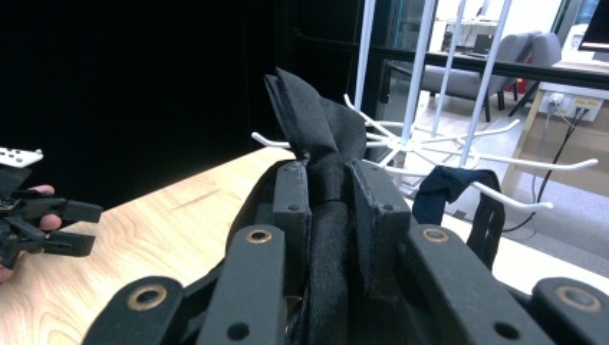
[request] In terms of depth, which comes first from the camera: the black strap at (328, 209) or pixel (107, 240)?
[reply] The black strap at (328, 209) sits closer.
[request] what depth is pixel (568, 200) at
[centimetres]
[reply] Maybe 167.3 cm.
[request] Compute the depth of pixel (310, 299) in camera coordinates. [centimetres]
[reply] 7.7 cm from the camera.
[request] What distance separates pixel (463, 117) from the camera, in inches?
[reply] 114.6 in.
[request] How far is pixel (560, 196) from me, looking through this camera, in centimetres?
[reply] It's about 171.0 cm away.
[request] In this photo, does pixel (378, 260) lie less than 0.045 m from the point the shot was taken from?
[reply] no
